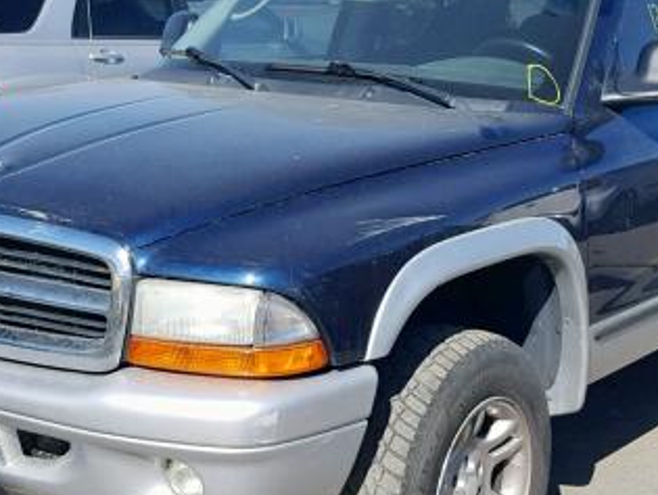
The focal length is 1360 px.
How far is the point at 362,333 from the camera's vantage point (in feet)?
10.3

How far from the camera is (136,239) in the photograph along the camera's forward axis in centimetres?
305

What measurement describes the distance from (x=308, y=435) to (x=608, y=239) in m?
1.38

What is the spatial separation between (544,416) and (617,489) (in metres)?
1.03

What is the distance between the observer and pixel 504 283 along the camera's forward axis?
3923 millimetres

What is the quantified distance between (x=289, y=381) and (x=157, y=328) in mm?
313

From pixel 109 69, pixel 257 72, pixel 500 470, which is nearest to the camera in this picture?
pixel 500 470

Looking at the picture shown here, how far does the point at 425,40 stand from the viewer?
14.3 ft

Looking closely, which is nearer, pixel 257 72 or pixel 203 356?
pixel 203 356

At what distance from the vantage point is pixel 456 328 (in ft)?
11.8

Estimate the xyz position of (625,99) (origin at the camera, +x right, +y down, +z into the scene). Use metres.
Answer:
(0.90, -0.45, 4.13)

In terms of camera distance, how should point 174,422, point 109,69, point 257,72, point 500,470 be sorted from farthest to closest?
1. point 109,69
2. point 257,72
3. point 500,470
4. point 174,422

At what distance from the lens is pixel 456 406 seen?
3354 millimetres

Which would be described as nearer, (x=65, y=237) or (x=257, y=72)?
(x=65, y=237)

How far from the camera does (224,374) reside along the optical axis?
3.03 metres

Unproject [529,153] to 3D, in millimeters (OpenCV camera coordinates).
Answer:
(560, -263, 3792)

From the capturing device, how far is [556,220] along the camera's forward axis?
3765mm

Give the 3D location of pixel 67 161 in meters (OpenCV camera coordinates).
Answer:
(-0.65, -0.21, 3.44)

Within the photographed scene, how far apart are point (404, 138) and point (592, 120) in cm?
72

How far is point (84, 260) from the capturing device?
3.13m

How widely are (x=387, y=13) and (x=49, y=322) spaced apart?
1.83 meters

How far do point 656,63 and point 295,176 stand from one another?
139 centimetres
